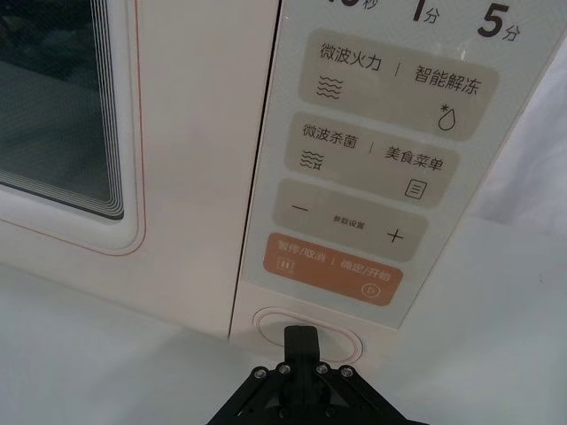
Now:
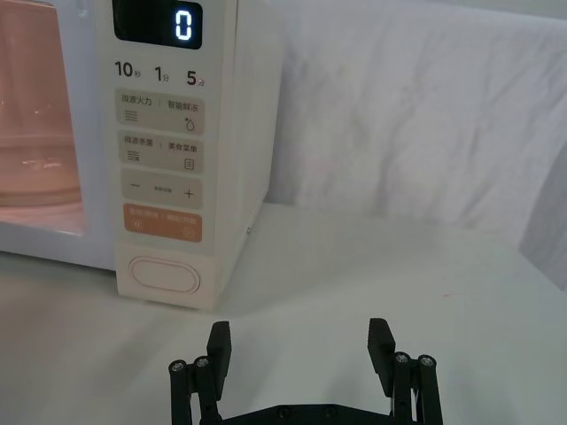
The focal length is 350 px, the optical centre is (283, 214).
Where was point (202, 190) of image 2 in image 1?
[422, 235]
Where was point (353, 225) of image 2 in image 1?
[493, 240]
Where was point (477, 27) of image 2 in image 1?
out of view
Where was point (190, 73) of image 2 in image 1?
[493, 10]
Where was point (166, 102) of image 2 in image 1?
[412, 69]
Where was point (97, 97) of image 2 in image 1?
[268, 45]
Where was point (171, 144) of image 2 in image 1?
[393, 151]
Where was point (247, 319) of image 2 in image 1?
[404, 397]
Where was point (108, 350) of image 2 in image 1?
out of view
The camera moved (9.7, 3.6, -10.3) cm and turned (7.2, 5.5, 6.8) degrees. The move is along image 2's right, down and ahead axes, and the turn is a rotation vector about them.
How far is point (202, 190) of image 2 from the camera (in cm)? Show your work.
Same point in image 1: (422, 235)
Lens distortion: small
Corrected for the turn = (422, 235) rotated by (-7.2, -5.5, -6.8) degrees = (390, 264)
Disparity in x = 390 - 202 = 188 px
Pixels from centre = 390 - 283 = 107 px
Depth = (focal length · move right - pixels from centre · move ahead) / disparity = (350 · 9.7 - 107 · (-10.3)) / 188 = (3395 - (-1102.1)) / 188 = 4497.1 / 188 = 23.9 cm
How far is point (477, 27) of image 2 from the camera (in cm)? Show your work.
Same point in image 1: out of view, so can't triangulate
Depth ≈ 49.3 cm
